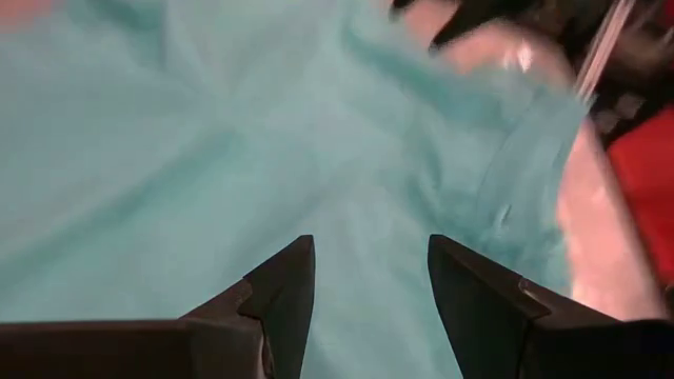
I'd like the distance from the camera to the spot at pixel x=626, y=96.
65.0 cm.
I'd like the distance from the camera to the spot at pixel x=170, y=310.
18.3 cm.
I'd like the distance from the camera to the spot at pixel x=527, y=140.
39.0 cm.
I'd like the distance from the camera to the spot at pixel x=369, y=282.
23.4 cm.
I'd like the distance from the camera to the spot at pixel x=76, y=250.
18.2 cm.
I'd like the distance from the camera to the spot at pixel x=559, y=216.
35.2 cm.
